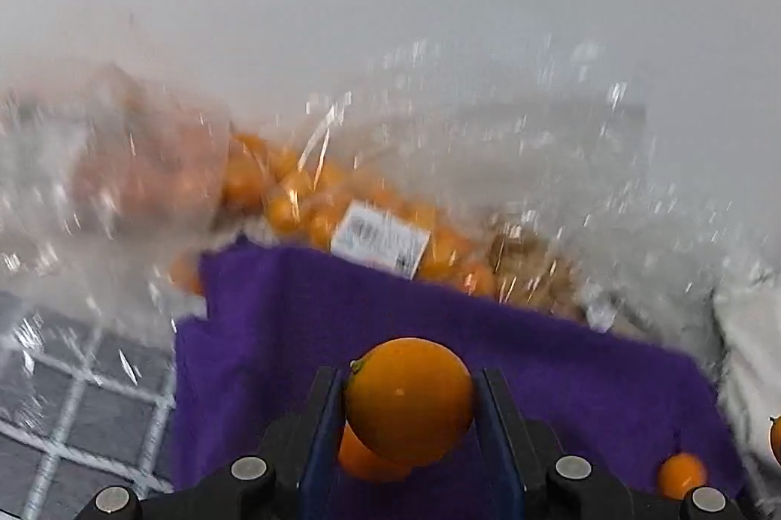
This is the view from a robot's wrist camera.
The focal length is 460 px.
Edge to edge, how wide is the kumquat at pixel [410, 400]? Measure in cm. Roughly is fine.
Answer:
3 centimetres.
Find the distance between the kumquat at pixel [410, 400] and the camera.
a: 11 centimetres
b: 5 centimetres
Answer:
a
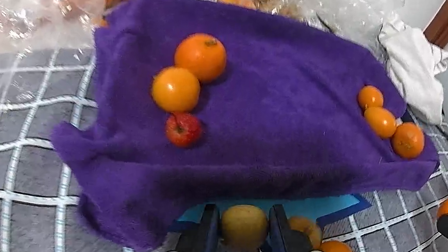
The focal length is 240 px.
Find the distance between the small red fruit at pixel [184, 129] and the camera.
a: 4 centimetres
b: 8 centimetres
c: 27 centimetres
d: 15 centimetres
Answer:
d
